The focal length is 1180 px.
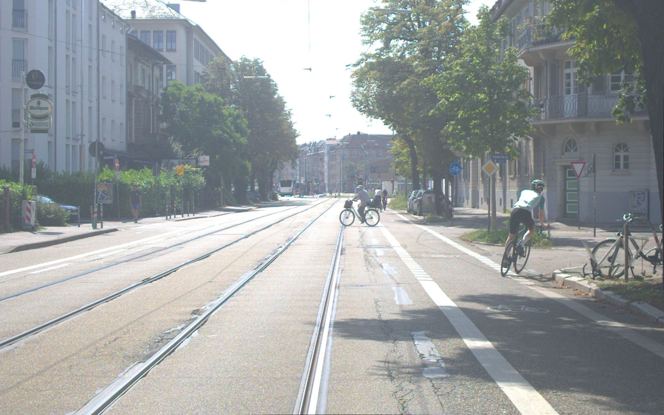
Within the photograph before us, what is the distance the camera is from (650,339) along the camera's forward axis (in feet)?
41.1

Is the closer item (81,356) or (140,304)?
(81,356)

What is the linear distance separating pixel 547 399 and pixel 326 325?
17.0 feet

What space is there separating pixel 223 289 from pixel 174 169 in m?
58.1

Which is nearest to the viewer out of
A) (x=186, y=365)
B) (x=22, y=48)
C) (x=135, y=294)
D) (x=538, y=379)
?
(x=538, y=379)

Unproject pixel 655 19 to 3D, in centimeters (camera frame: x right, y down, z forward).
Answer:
(441, -247, 1602)

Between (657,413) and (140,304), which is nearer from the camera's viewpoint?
(657,413)

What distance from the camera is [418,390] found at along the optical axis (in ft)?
29.5

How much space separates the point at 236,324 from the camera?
13268mm

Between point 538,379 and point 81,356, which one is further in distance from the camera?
point 81,356

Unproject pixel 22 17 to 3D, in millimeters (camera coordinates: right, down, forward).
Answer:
(-16485, -9916, 63683)

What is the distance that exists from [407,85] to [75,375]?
172ft

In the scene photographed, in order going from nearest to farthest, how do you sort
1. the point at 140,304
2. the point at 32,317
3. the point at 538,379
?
the point at 538,379 < the point at 32,317 < the point at 140,304

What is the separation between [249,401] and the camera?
27.5 ft

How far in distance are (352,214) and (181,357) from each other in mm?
38455

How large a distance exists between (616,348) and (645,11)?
6.43m

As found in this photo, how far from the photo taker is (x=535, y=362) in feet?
34.2

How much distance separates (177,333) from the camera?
12.5 metres

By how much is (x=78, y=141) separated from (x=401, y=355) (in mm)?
63033

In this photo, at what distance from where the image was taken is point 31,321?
13.6 m

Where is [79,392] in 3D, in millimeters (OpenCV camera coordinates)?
(-1862, 1395, 8810)

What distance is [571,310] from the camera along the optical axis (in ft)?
50.6

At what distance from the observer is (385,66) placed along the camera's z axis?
62.0m
